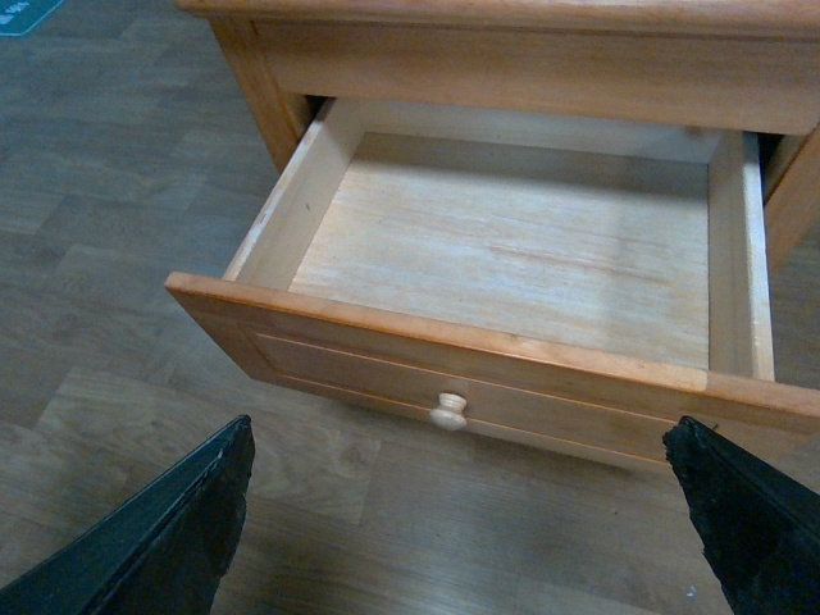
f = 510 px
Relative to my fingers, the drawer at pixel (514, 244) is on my right.
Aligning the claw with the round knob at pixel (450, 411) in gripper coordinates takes 16 mm to the right and 146 mm down.
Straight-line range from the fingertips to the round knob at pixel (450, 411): 228 mm.
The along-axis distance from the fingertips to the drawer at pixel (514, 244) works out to 321 mm.
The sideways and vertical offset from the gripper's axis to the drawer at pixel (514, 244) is 77 mm to the right and 93 mm down.
